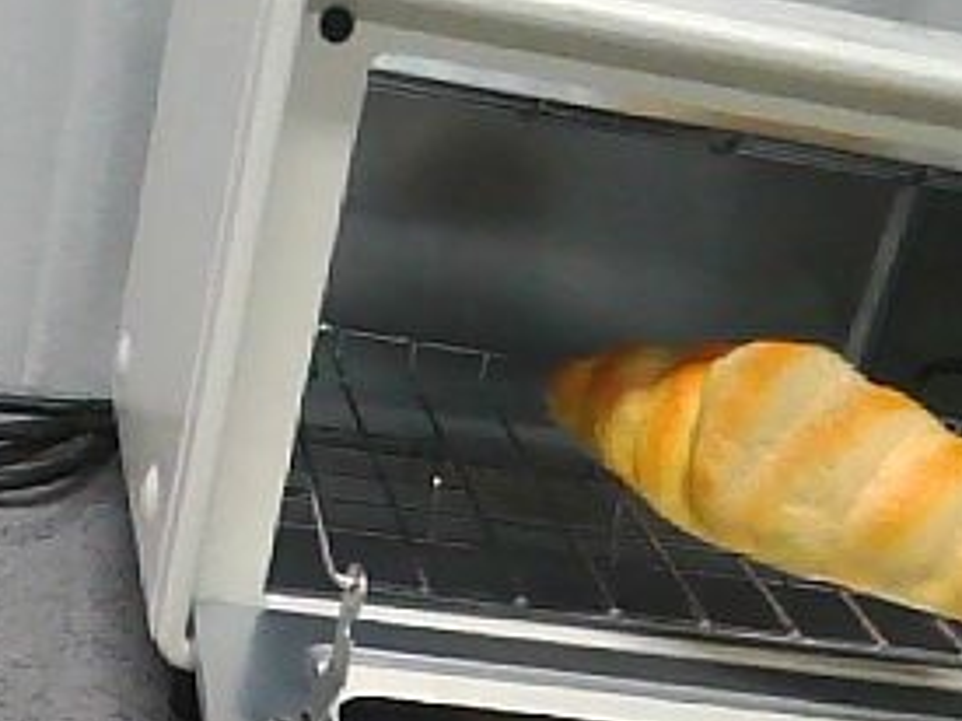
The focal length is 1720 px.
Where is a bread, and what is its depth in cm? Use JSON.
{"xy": [767, 446], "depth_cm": 43.4}
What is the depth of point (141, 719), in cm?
46.0
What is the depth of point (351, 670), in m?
0.422
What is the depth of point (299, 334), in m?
0.410
